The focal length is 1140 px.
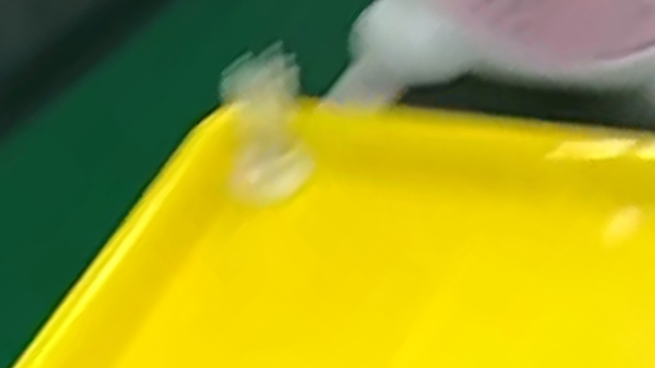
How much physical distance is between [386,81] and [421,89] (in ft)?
0.069

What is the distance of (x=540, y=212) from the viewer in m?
0.525

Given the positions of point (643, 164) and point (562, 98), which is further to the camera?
point (562, 98)

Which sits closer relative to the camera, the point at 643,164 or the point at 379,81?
the point at 643,164

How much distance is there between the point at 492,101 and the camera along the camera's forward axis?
0.681 m

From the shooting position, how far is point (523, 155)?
0.519 meters

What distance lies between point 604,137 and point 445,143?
2.74 inches

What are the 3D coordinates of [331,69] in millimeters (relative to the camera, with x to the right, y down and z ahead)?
(2, -68, 689)

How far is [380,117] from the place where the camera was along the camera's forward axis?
1.788 ft

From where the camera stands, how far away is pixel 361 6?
677 mm

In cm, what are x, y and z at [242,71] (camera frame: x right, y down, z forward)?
(-3.9, -5.1, 52.0)

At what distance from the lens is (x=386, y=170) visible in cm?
53.8

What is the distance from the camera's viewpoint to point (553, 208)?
522mm

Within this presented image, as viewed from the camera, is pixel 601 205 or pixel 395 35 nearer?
pixel 601 205

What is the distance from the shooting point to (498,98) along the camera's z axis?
67.9 cm

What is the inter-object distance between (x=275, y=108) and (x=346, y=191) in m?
0.052

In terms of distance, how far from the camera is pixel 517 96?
672 millimetres

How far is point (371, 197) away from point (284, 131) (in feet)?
0.170

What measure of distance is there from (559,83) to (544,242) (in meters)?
0.154

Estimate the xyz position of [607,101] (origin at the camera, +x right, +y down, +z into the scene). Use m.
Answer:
(0.155, -0.045, 0.650)

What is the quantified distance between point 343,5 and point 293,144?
0.543ft
